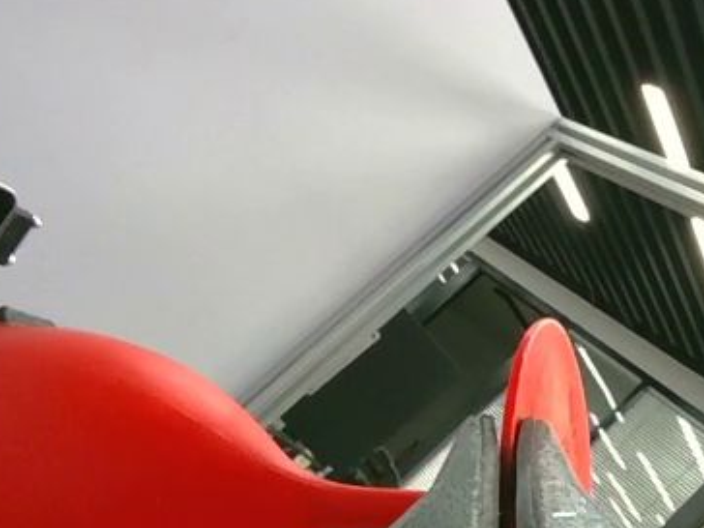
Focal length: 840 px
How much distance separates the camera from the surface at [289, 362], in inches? It's about 34.7 in away.
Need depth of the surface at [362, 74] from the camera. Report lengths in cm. Maybe 78.8 cm.
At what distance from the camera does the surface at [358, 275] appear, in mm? The camera is 873 mm from the surface at [358, 275].
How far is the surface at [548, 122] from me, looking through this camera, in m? Depth: 0.896 m.
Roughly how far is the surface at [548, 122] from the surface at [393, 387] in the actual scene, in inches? approx 14.9 in
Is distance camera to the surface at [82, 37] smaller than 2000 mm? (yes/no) yes
